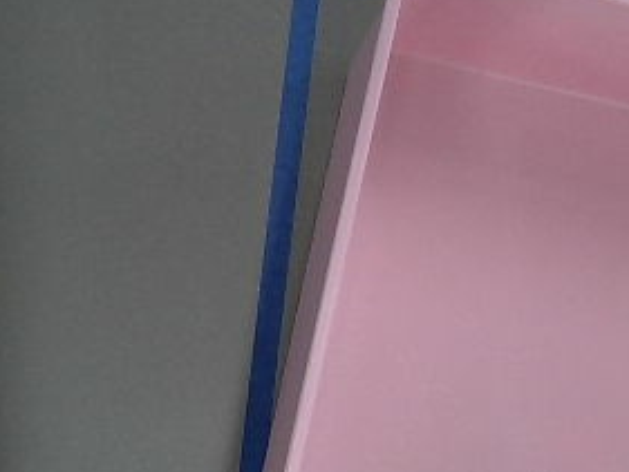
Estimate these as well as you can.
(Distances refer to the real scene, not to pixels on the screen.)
d(the spot at (554, 332), the spot at (540, 267))	2.6 centimetres
the spot at (448, 16) depth estimate	35.2 centimetres
est. distance the spot at (242, 90) to the spot at (533, 468)	18.8 centimetres
distance camera to the spot at (554, 95)	41.4 centimetres
the spot at (540, 267) range from camera	41.3 centimetres
camera depth of the spot at (242, 90)	39.7 centimetres
spatial distance the spot at (448, 16) to the spot at (554, 95)	8.1 centimetres
